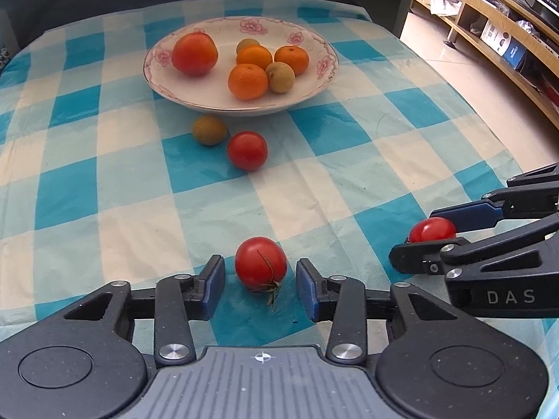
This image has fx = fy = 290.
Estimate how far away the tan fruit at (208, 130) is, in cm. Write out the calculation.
Physical size ≈ 2.7 cm
Opposite edges: (192, 130), (227, 130)
Apparent size = 227 - 192 = 35 px
Depth = focal length * physical size / apparent size = 290 * 2.7 / 35 = 22.4 cm
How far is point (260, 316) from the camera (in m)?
0.153
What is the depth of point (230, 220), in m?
0.188
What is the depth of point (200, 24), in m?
0.287
